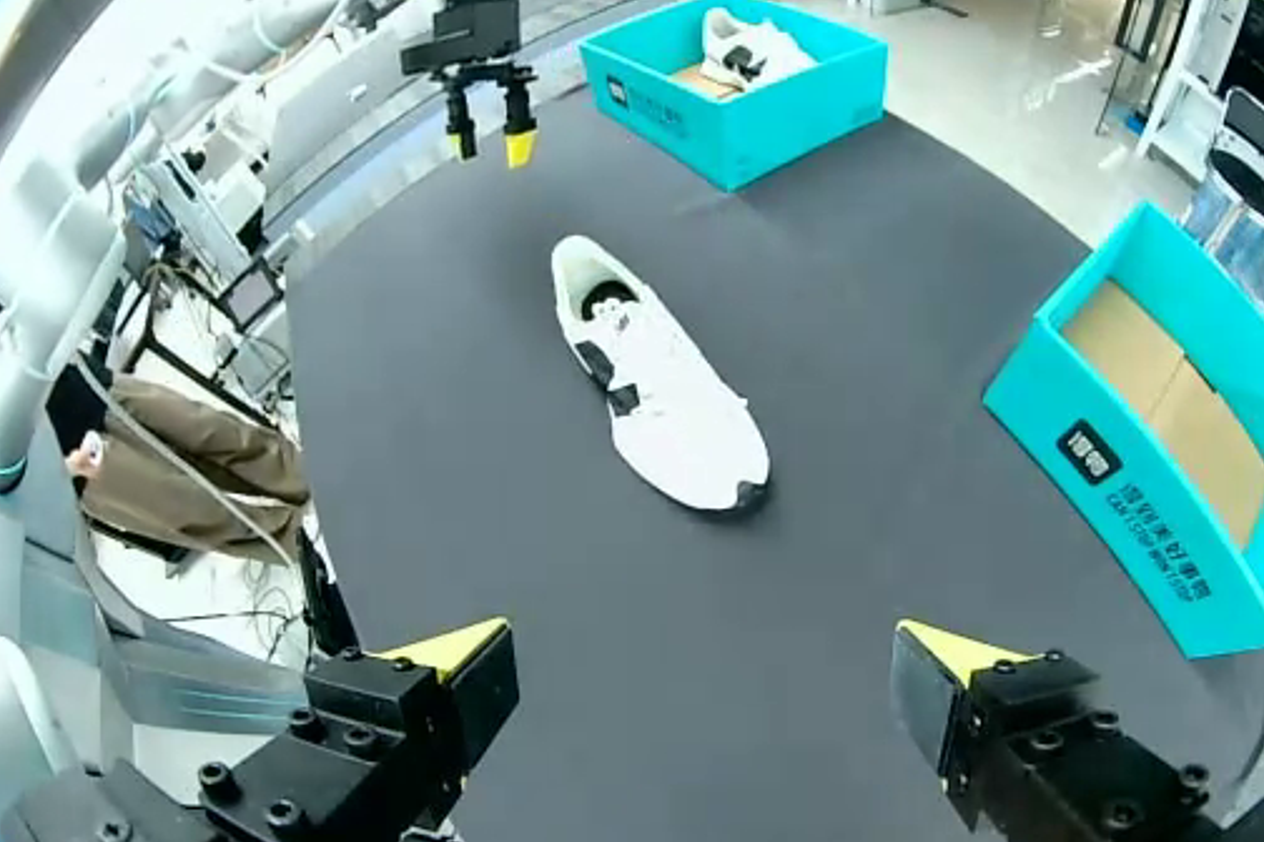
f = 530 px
### Estimate the camera's range to the shoe at x=685, y=434.
43.0 centimetres

### Width of the shoe at x=685, y=434 greater than 20 centimetres? Reply YES or NO.
NO

